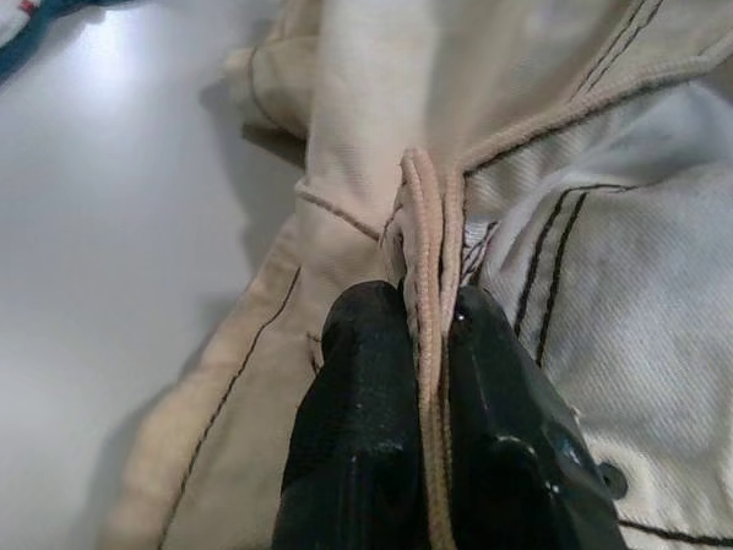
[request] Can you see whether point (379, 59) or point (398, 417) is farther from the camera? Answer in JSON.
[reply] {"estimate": "point (379, 59)"}
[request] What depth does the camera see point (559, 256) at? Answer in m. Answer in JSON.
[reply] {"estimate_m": 0.098}
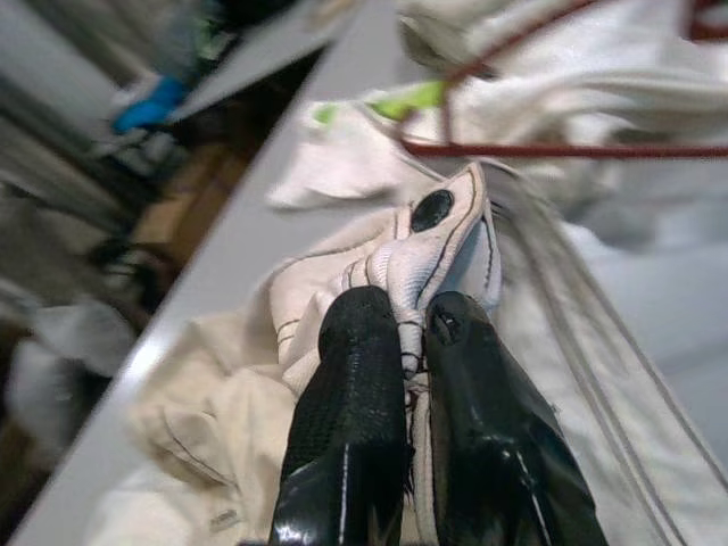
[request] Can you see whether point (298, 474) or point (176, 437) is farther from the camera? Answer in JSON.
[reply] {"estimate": "point (176, 437)"}
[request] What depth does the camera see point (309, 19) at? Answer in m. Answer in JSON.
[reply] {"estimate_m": 0.960}
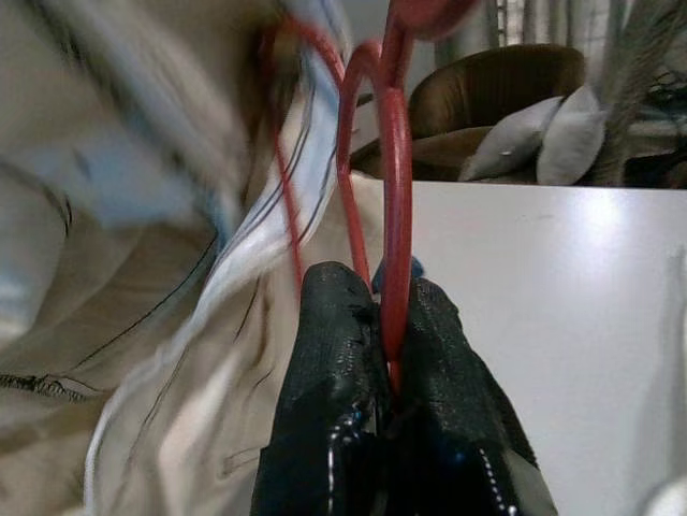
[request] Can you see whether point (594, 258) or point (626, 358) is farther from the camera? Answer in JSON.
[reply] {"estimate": "point (594, 258)"}
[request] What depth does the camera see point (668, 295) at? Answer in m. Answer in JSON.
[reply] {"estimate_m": 0.382}
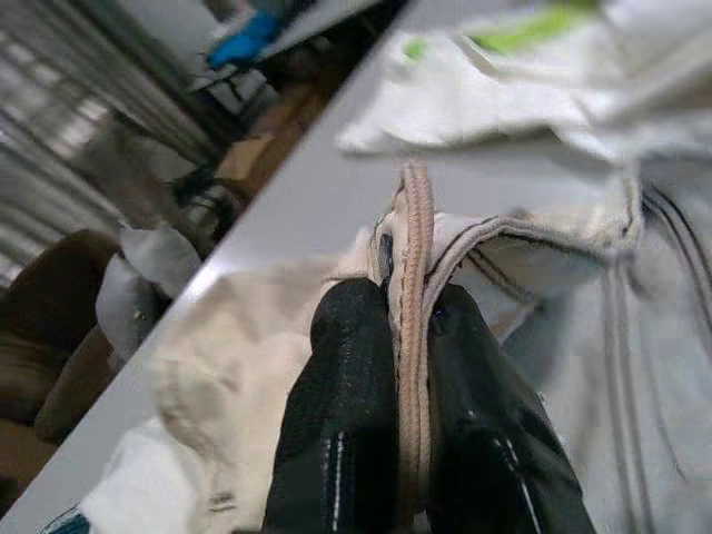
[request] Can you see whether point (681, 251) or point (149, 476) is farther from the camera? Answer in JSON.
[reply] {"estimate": "point (149, 476)"}
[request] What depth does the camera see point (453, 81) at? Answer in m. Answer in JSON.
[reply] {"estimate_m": 0.447}
